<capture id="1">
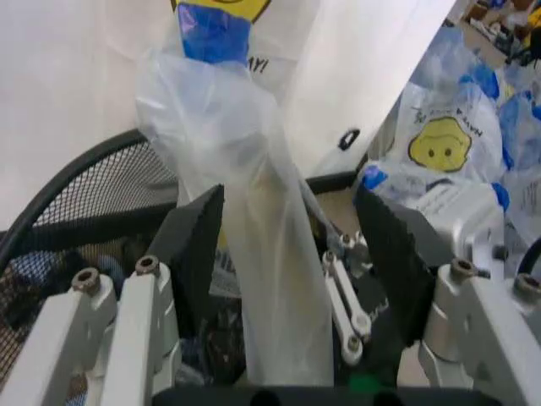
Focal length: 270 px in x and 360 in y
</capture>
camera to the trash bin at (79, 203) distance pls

~427 millimeters

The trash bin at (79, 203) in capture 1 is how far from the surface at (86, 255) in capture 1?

~83 millimeters

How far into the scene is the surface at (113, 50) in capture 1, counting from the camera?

~313 millimeters

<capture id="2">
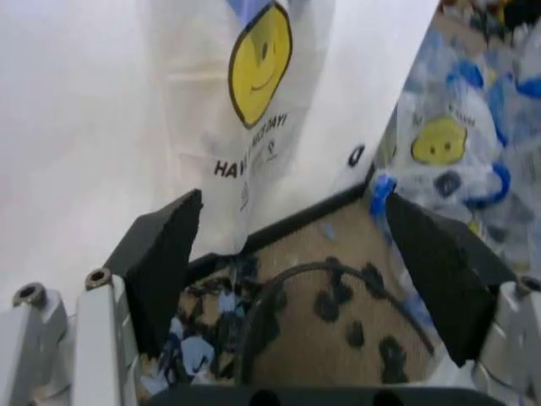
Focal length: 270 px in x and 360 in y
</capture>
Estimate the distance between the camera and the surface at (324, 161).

~672 millimeters

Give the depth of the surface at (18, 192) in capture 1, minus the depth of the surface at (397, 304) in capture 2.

-314 millimeters

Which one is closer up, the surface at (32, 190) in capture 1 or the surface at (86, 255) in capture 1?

the surface at (32, 190) in capture 1

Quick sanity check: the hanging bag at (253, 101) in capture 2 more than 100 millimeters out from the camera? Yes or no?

yes

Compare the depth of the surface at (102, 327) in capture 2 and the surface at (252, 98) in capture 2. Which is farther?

the surface at (252, 98) in capture 2

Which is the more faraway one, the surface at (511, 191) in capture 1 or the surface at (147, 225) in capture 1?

the surface at (511, 191) in capture 1

